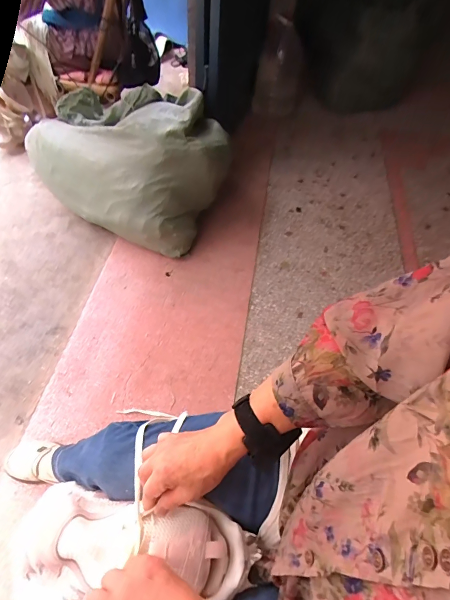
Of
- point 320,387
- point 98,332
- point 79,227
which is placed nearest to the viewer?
point 320,387

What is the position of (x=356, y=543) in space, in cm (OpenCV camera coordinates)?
(10.2, 19.0, 26.4)

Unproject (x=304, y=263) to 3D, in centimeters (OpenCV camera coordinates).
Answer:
(29.4, -13.4, 124.7)

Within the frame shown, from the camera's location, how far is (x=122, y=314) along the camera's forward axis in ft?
3.46

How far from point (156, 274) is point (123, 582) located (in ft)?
3.04

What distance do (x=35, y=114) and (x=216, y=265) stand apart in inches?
44.98

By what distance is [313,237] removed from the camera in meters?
1.35

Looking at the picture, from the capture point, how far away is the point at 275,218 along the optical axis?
1363 mm

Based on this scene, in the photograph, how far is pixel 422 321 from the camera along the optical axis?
26.5 cm

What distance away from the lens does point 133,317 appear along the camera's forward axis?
3.447ft

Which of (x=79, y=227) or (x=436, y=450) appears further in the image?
(x=79, y=227)

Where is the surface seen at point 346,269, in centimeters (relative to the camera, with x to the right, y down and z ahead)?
(44.6, -11.1, 124.5)

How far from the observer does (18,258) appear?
119.1cm

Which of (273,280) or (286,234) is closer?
(273,280)

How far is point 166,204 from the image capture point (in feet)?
3.47

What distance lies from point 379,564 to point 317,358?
160 mm

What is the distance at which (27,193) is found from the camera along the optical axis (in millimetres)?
1411

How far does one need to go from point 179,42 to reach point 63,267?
6.075 ft

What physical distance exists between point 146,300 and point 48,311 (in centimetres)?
30.8

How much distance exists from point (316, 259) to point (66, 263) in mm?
906

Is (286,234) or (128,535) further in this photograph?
(286,234)

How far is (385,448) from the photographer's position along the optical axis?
247mm

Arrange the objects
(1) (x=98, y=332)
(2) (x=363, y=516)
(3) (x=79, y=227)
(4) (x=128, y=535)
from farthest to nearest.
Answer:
(3) (x=79, y=227) > (1) (x=98, y=332) > (4) (x=128, y=535) > (2) (x=363, y=516)
